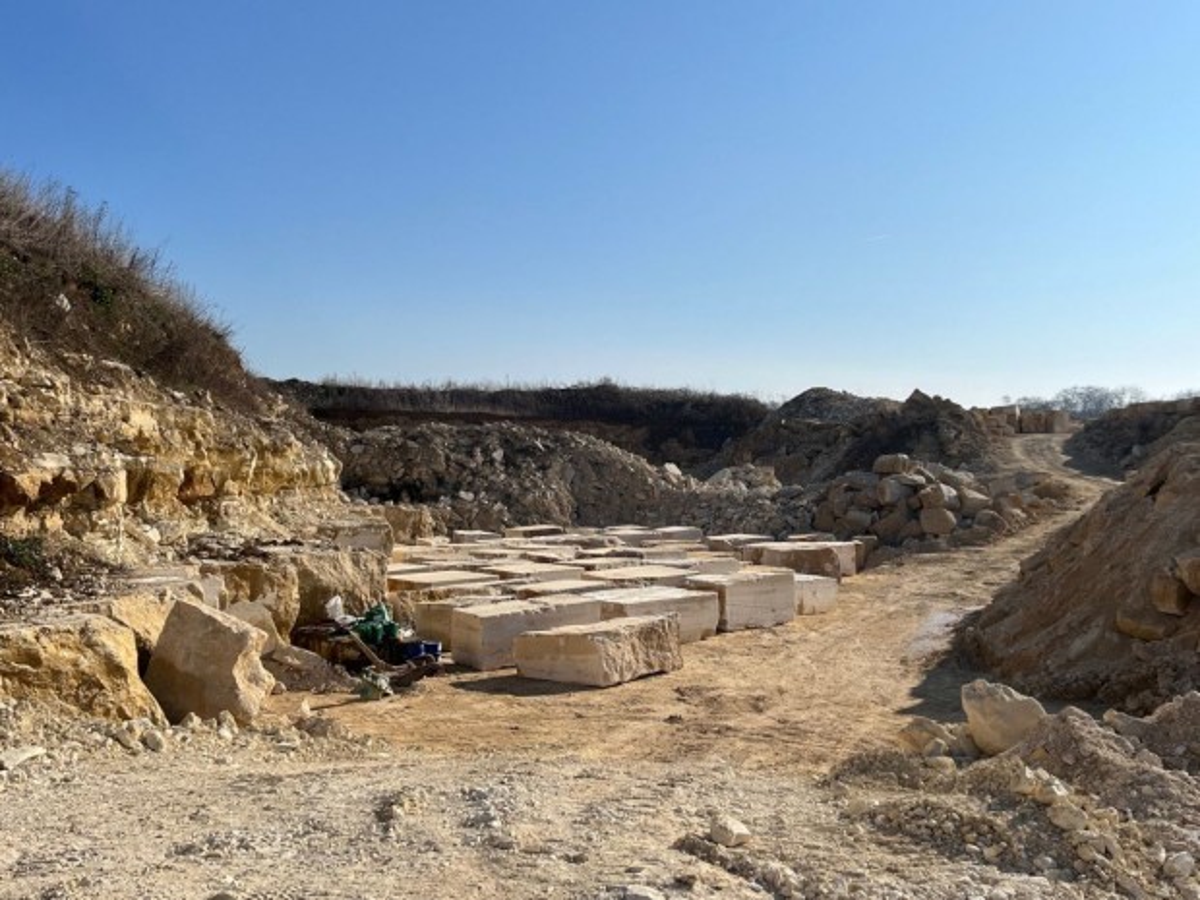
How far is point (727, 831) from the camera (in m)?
3.59
